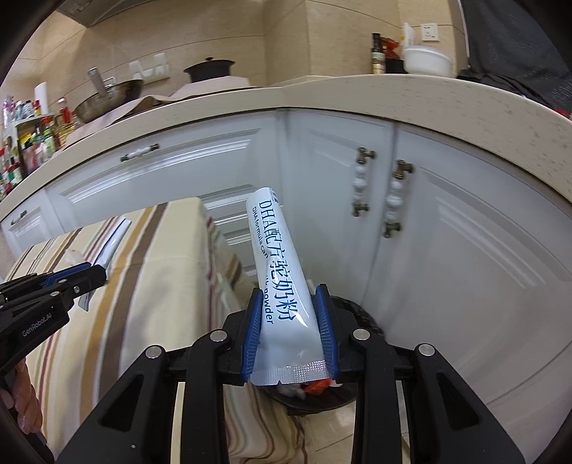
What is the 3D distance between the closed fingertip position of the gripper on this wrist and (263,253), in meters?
0.033

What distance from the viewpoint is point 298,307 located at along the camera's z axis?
0.109m

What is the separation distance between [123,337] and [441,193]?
0.400m

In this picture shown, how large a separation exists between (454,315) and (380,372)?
0.860 ft

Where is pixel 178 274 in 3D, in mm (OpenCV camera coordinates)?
(-139, 43, 251)

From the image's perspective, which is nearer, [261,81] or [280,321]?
[280,321]

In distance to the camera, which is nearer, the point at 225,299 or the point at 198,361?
the point at 198,361

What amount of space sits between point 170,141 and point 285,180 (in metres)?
0.368

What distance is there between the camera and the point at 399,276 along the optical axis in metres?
0.327

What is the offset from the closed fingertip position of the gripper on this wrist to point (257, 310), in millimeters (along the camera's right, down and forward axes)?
(-16, -3, -29)

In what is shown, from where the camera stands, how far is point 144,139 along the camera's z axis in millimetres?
438

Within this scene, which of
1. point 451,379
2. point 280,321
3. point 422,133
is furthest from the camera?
point 422,133

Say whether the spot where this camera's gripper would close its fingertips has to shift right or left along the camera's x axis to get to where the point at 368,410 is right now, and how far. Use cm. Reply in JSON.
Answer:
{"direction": "right", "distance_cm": 2.0}

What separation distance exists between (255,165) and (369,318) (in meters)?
0.510

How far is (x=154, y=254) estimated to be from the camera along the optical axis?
11.23 inches

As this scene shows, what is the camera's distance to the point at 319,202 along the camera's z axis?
542 mm

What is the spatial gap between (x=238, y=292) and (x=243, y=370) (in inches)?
20.61

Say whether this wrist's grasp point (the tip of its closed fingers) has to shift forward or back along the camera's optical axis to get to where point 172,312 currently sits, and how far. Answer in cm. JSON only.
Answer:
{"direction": "forward", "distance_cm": 7.3}

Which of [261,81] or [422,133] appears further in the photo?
[261,81]

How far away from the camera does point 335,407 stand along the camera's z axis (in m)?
0.288

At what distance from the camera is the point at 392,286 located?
13.78 inches

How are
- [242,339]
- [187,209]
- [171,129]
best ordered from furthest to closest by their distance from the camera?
[171,129], [187,209], [242,339]

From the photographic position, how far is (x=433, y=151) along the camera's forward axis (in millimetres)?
204

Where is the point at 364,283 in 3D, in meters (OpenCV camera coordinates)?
(0.158, 0.093, 0.437)

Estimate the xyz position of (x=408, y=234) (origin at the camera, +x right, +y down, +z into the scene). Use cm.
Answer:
(17.5, -0.8, 28.9)

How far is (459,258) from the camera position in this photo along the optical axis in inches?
8.11

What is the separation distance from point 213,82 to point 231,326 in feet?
2.518
